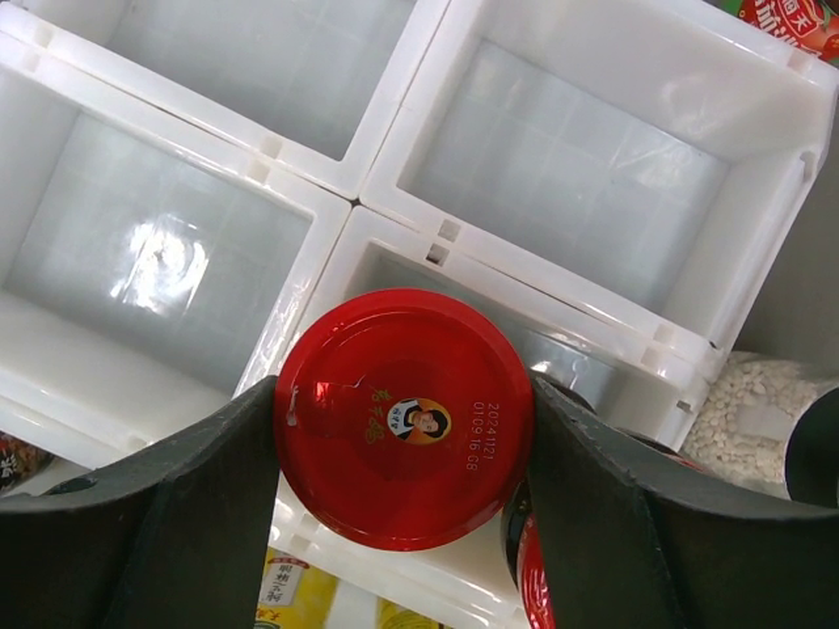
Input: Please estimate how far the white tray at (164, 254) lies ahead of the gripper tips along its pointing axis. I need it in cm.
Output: About 11.2 cm.
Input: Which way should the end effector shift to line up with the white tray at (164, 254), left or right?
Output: Left, no doubt.
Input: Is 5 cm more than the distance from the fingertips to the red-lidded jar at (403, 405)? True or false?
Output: true
